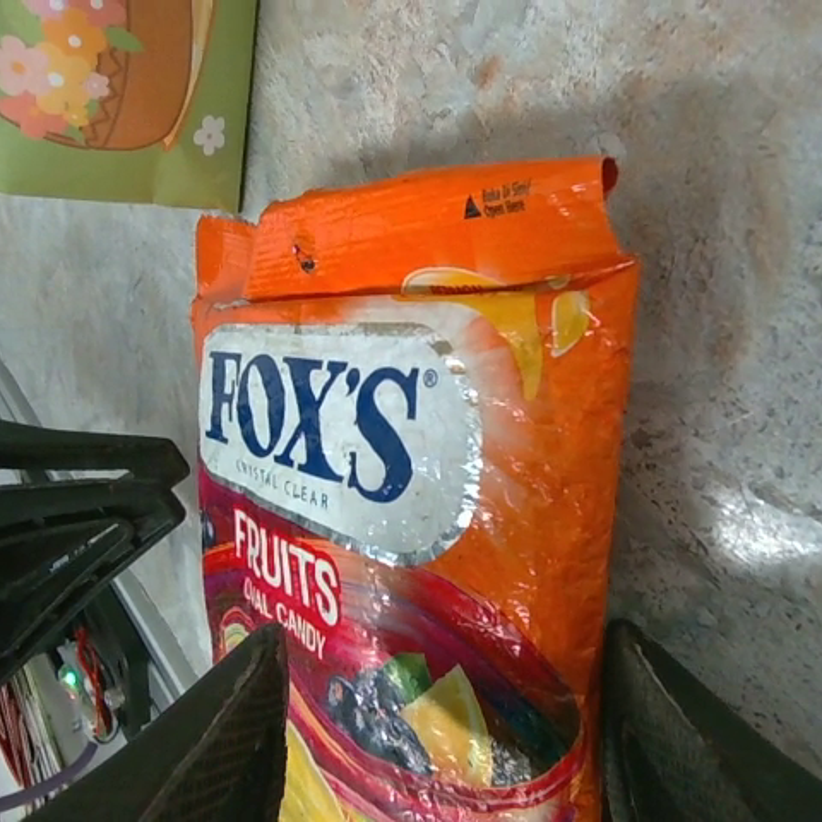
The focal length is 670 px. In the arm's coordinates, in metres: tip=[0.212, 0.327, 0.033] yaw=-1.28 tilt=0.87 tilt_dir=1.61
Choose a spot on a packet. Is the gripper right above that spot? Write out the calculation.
Packet: pixel (408, 478)
Where the gripper would land: (445, 656)
Offset right in the picture: about -0.007 m
Offset up in the picture: about 0.025 m
Picture right, in the arm's axes = (cos(yaw), sin(yaw)) = (cos(-1.28), sin(-1.28)) = (0.287, -0.958)
Picture up, in the arm's axes = (-sin(yaw), cos(yaw)) = (0.958, 0.287)
Move = offset right * picture right + offset up * picture up = -0.007 * (0.287, -0.958) + 0.025 * (0.958, 0.287) = (0.022, 0.014) m
Target = tip + move = (0.212, 0.327) + (0.022, 0.014) = (0.234, 0.341) m
Distance to move = sqrt(0.022^2 + 0.014^2) = 0.026 m
Lined up (within 0.02 m)? 0.026 >= 0.02, so no
